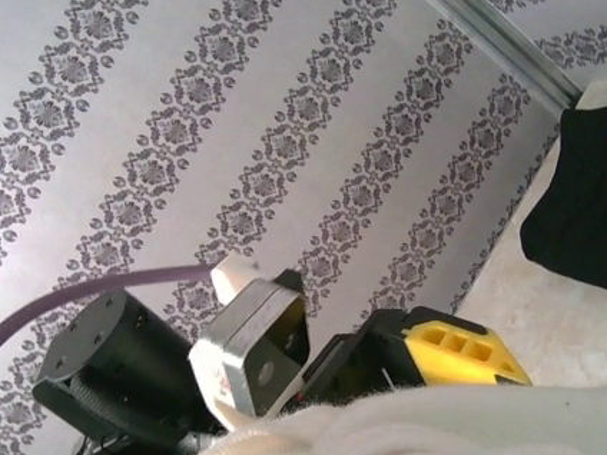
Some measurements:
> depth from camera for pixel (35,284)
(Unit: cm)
70.0
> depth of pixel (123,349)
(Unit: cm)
26.7
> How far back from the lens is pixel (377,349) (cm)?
28.2
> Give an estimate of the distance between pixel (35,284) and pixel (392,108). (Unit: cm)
53.2
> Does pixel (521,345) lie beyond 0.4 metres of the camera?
Yes
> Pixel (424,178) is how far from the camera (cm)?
85.0
